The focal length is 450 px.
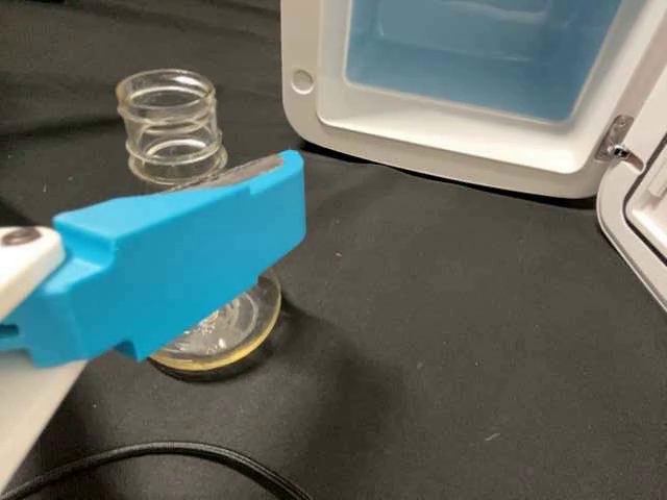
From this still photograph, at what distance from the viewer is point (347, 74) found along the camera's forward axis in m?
0.424

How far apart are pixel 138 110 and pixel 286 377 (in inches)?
5.82

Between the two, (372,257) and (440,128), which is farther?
(440,128)

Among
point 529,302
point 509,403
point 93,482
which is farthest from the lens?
point 529,302

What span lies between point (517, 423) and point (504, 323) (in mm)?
64

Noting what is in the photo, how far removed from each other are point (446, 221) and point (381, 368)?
0.141 metres

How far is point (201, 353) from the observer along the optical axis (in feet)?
0.771

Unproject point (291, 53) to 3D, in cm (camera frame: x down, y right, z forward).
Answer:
(-14.9, -2.9, 34.6)

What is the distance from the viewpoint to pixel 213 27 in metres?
0.589

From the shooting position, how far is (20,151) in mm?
376

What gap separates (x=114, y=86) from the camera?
1.520 ft

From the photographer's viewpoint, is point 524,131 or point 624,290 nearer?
point 624,290

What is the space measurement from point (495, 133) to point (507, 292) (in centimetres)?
15.5

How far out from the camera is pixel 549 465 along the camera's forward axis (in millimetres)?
218

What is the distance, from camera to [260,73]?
0.505 metres

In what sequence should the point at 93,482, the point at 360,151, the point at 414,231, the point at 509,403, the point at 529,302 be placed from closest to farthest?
the point at 93,482 → the point at 509,403 → the point at 529,302 → the point at 414,231 → the point at 360,151

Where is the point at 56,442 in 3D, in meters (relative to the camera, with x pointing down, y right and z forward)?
(0.089, -0.127, 0.213)

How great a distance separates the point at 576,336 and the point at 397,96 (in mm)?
257

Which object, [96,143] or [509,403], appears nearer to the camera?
[509,403]

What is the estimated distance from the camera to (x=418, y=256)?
0.314 metres

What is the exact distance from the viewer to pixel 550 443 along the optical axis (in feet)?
0.739

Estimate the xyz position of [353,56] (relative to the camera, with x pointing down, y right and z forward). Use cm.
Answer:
(-18.5, 2.3, 43.4)

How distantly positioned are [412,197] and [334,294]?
0.121 meters
